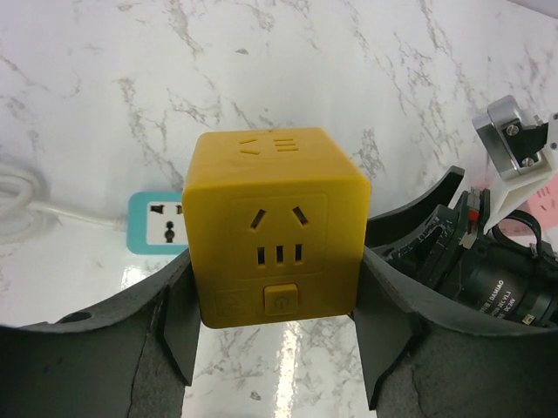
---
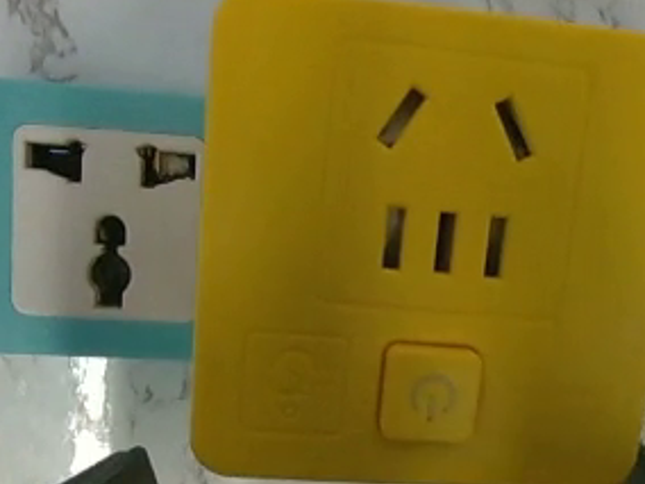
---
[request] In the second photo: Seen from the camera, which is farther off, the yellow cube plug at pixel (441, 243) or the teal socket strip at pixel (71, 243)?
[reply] teal socket strip
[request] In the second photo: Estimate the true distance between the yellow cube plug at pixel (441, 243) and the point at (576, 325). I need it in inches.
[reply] 0.8
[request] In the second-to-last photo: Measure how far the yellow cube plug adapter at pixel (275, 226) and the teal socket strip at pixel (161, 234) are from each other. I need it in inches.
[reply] 7.2
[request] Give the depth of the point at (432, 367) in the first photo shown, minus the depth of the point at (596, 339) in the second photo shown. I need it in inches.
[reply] -1.6
